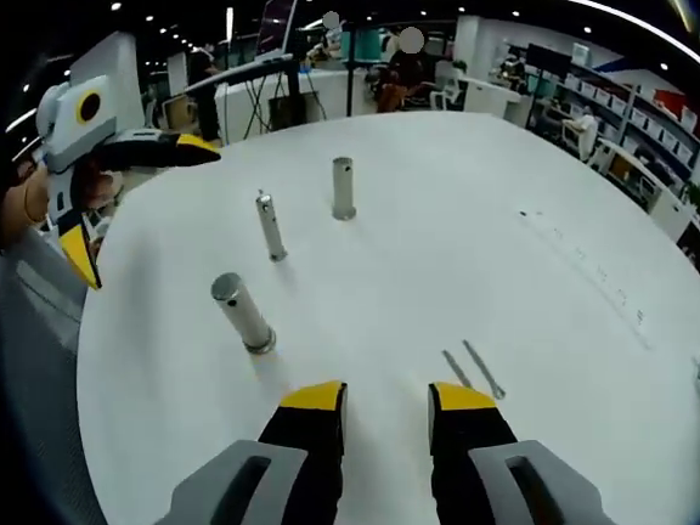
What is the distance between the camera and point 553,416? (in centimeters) It's 11.9 centimeters away.
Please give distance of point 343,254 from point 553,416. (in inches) Somewhere around 9.0 inches.
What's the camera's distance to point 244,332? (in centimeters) Point 244,332 sits about 15.1 centimeters away.
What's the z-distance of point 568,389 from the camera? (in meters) Point 568,389 sits about 0.130 meters away.
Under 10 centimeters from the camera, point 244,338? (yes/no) No.
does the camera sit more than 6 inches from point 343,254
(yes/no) Yes.
